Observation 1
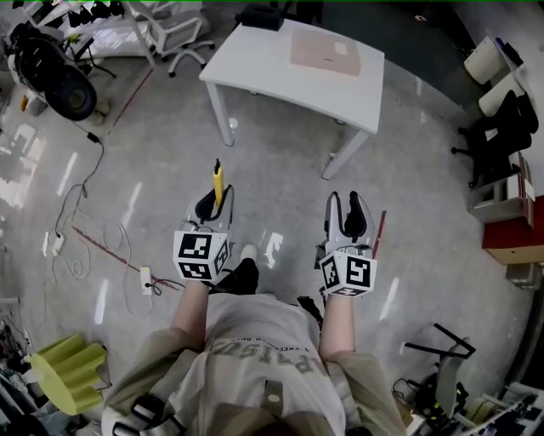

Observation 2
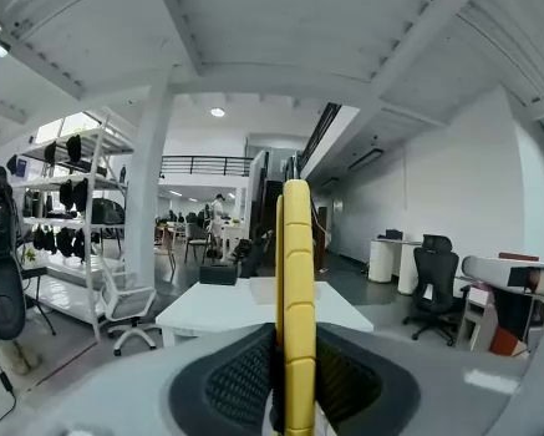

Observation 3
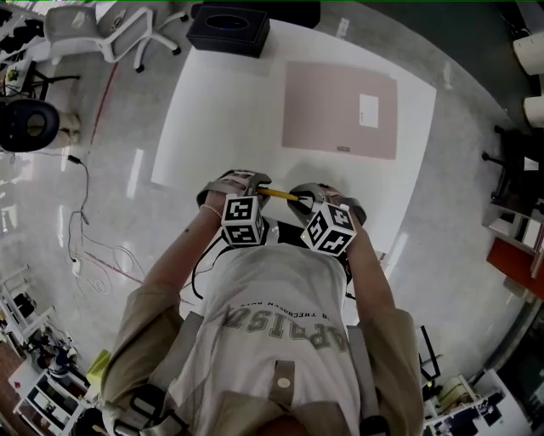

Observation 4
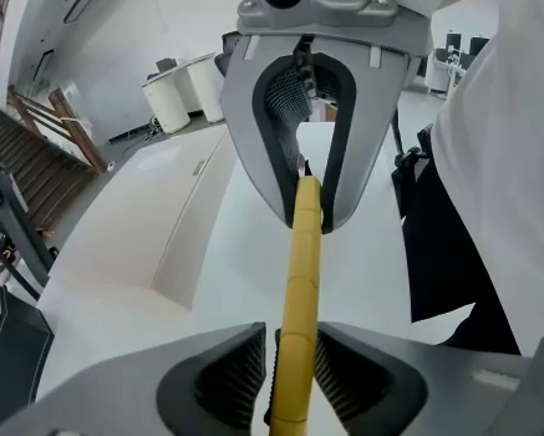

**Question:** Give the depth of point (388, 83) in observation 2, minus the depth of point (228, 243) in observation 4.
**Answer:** 1.33 m

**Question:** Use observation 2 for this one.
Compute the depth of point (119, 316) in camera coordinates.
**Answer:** around 1.09 m

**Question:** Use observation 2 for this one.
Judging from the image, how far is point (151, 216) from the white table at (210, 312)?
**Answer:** around 1.61 m

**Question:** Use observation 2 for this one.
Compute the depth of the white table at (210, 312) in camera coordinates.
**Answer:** around 0.66 m

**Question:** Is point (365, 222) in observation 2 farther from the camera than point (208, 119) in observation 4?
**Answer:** yes

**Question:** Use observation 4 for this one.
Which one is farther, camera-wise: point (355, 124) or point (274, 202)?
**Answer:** point (274, 202)

